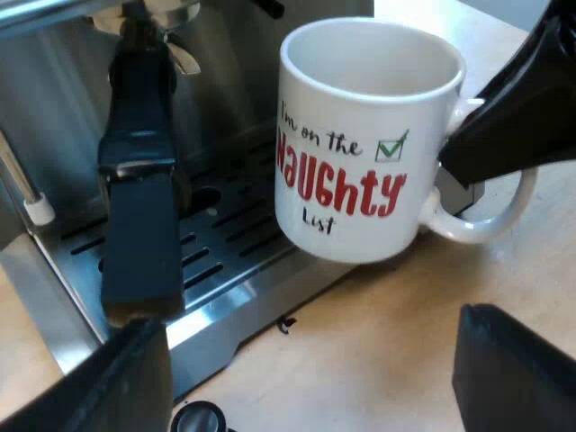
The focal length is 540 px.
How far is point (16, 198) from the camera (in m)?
0.320
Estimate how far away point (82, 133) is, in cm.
31.7
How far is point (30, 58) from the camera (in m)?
0.273
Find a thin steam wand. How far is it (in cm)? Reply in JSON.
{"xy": [22, 184], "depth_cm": 29.4}
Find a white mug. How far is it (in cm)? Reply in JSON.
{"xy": [360, 144], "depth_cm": 22.2}
